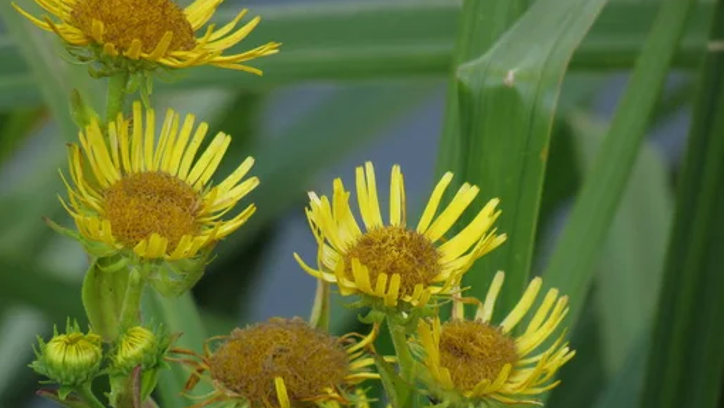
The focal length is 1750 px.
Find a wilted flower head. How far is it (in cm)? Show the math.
Pixel: (283, 377)
Edges: (189, 387), (371, 366)
Apparent span = √((371 - 189)² + (387 - 366)²) = 183 px
Actual span ≈ 2.8 cm
Depth = focal length · actual span / apparent span = 1750 · 2.8 / 183 = 26.8 cm
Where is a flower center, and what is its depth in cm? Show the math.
Pixel: (280, 358)
Edges: (209, 361), (348, 361)
Apparent span = 348 - 209 = 139 px
Actual span ≈ 2.2 cm
Depth = focal length · actual span / apparent span = 1750 · 2.2 / 139 = 27.7 cm
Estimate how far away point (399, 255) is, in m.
0.273
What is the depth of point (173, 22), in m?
0.284
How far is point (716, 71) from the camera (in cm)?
39.7
